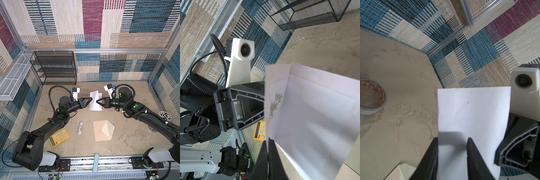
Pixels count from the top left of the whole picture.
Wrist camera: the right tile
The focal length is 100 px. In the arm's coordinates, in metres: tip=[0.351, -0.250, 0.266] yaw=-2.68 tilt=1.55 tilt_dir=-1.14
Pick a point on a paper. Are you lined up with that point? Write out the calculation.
Paper: at (472, 109)
Where the gripper would land if lowered vertically: (452, 143)
Offset right in the image ≈ -0.011 m, ignoring height (the point only appears right of the landing spot because of the viewpoint)
Offset up in the image ≈ 0.011 m
Image right, in the arm's axes = (cos(yaw), sin(yaw)) = (cos(-2.68), sin(-2.68)) = (-0.895, -0.445)
Image up, in the arm's axes = (-sin(yaw), cos(yaw)) = (0.445, -0.895)
Move = offset right * image right + offset up * image up = -0.011 * (-0.895, -0.445) + 0.011 * (0.445, -0.895) = (0.015, -0.005) m
Goal = tip + move = (0.351, -0.250) + (0.015, -0.005) = (0.366, -0.255) m
Distance to move = sqrt(0.015^2 + (-0.005)^2) = 0.016 m
Lined up (within 0.02 m)? 0.016 < 0.02, so yes
